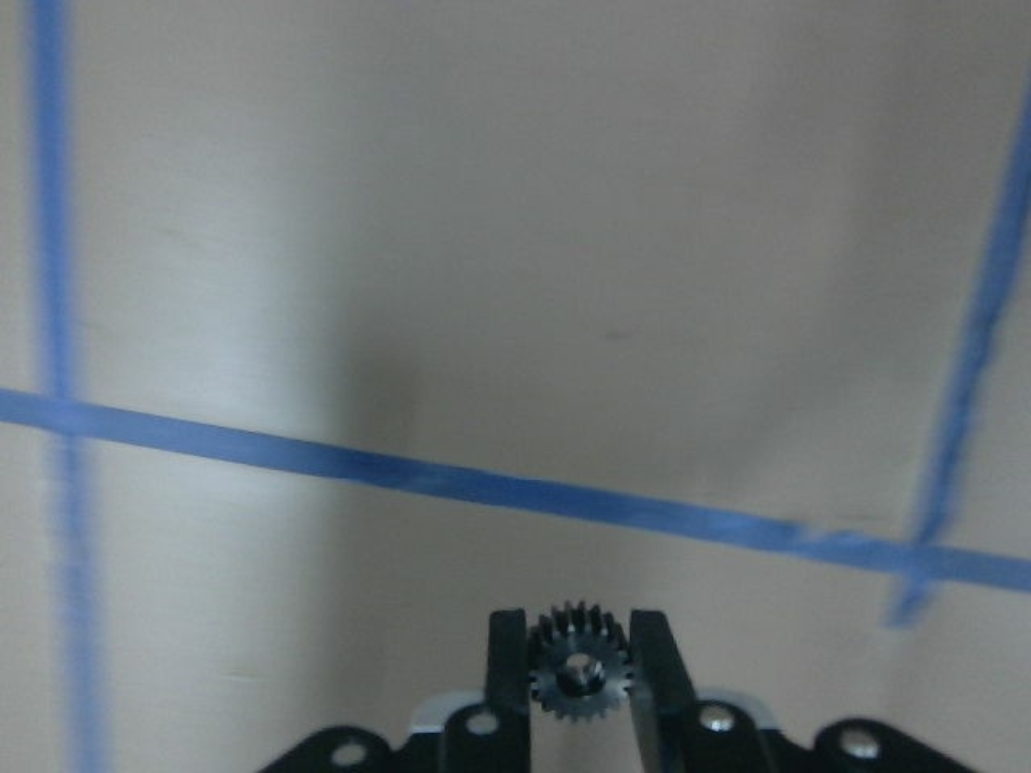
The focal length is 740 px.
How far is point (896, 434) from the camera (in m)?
0.226
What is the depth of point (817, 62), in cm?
19.8
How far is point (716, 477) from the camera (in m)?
0.234
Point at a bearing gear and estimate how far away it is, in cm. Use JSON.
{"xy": [582, 677], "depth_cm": 15.3}
